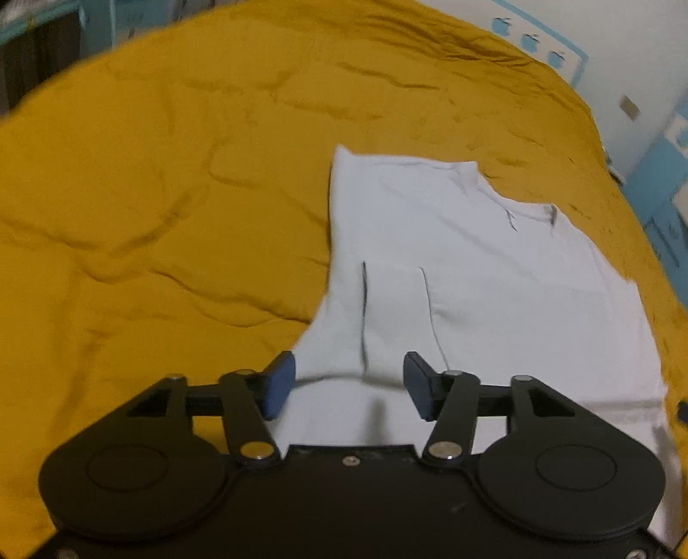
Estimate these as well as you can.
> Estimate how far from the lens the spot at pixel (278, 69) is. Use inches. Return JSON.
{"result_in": 19.0}
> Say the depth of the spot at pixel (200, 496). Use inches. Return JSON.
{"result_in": 1.7}
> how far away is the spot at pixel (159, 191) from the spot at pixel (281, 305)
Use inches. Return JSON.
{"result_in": 6.0}
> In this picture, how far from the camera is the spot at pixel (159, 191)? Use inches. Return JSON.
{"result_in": 9.2}
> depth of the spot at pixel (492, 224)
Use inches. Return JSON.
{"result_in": 13.3}
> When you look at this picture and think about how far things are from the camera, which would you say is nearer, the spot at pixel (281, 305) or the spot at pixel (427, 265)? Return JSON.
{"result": "spot at pixel (281, 305)"}
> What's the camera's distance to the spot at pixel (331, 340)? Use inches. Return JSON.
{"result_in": 7.8}
